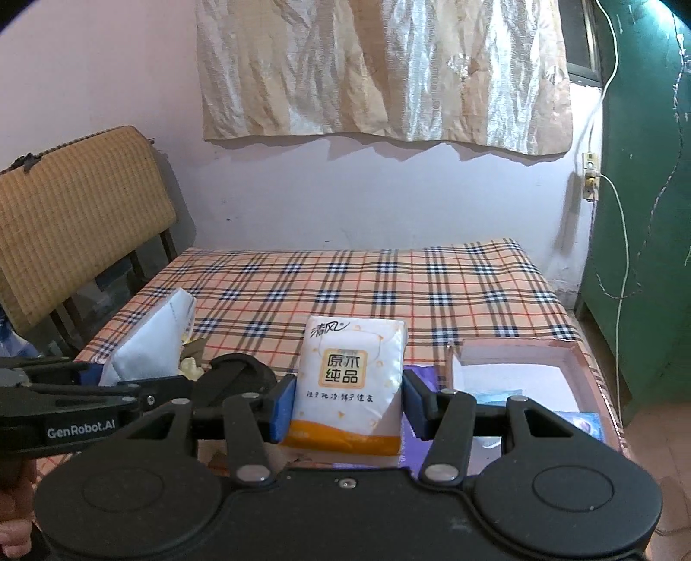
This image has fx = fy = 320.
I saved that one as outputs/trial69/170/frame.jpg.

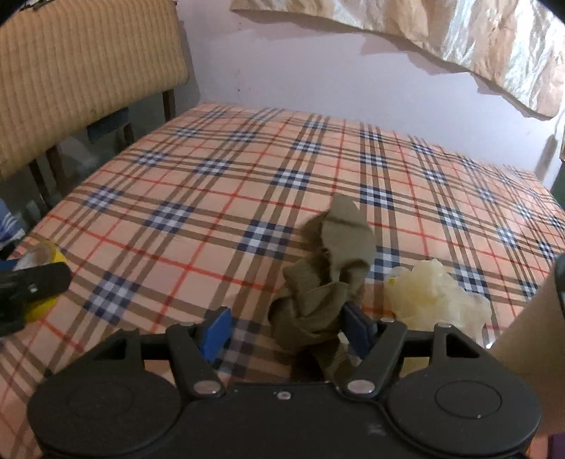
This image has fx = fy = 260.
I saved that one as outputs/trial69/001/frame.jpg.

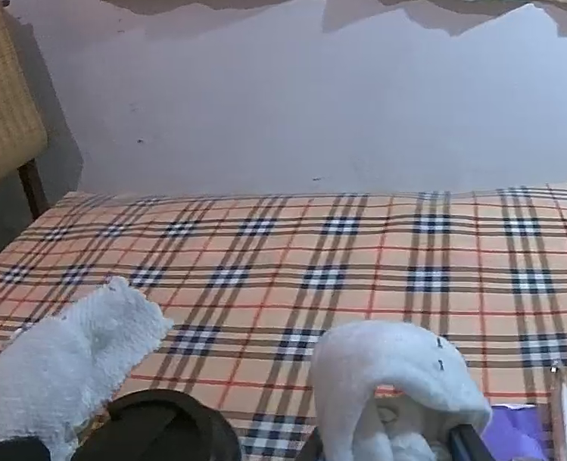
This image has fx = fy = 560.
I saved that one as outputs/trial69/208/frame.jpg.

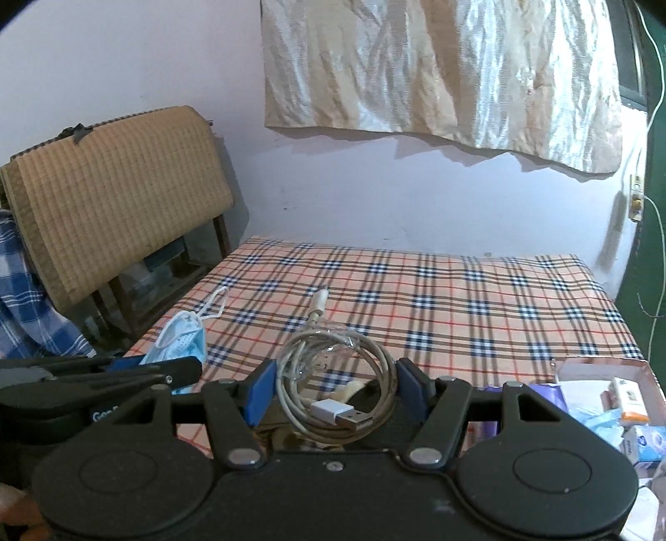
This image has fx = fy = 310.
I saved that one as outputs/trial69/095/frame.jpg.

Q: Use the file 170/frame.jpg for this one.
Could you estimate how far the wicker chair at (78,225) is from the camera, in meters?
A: 0.71 m
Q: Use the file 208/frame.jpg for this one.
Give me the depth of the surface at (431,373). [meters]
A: 0.12 m
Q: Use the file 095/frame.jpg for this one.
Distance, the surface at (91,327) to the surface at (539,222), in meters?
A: 1.91 m
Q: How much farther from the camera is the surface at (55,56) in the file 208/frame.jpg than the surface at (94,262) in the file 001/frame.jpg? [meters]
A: 1.04 m
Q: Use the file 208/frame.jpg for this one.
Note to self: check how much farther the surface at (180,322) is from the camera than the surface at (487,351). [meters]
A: 0.10 m
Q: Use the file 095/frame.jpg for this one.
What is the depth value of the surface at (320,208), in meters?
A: 1.17 m
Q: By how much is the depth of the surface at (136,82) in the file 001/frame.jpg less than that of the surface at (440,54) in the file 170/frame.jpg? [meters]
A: 0.17 m
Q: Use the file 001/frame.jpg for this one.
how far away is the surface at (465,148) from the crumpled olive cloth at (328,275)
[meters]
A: 0.99 m
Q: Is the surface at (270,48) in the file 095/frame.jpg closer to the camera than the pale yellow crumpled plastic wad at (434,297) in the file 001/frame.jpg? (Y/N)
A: N
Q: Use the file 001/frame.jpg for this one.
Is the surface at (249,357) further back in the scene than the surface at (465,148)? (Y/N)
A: N
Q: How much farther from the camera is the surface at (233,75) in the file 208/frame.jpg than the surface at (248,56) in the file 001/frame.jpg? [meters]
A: 0.34 m
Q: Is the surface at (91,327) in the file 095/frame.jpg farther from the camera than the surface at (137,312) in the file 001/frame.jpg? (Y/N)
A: Y
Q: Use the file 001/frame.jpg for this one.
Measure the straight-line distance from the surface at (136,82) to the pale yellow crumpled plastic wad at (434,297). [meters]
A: 0.86 m
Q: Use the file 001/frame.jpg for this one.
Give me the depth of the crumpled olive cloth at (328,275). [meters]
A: 0.15 m
